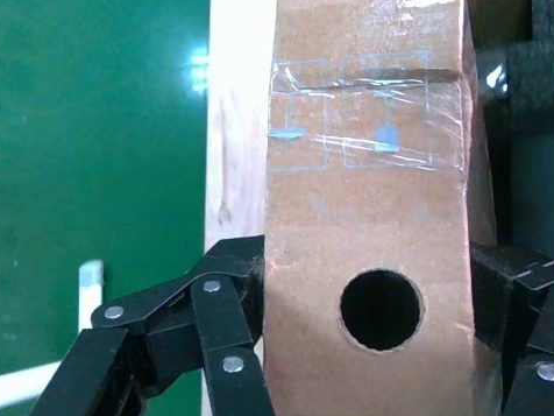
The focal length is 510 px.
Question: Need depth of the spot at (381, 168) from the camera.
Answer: 0.131 m

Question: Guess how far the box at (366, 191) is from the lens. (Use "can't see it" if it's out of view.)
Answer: 0.131 m

